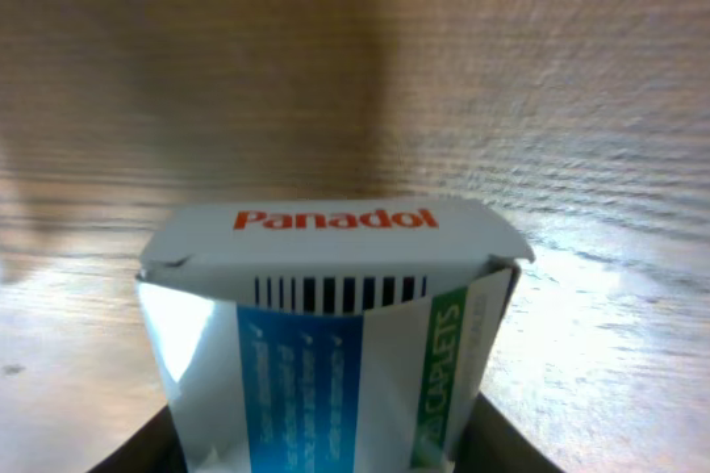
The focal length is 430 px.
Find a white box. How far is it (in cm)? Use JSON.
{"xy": [322, 304], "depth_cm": 5.4}
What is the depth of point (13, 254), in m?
0.15
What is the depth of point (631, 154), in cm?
9.4
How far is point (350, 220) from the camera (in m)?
0.07
